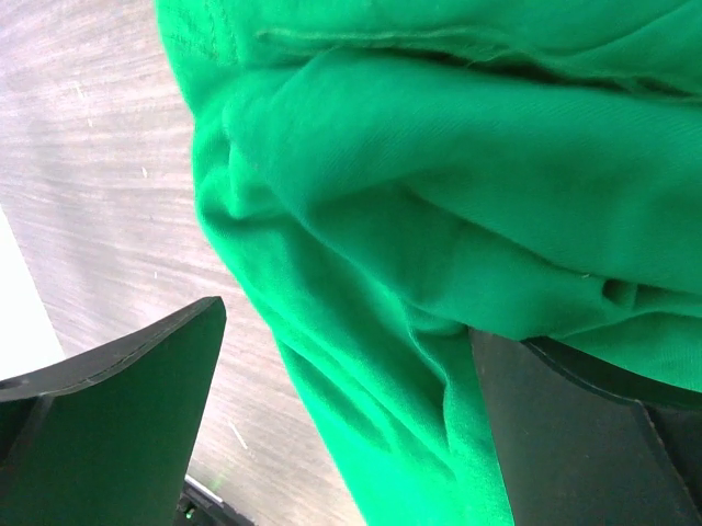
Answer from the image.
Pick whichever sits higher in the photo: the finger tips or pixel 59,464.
the finger tips
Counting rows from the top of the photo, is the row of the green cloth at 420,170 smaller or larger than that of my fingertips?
smaller
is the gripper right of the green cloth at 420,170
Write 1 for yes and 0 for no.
0
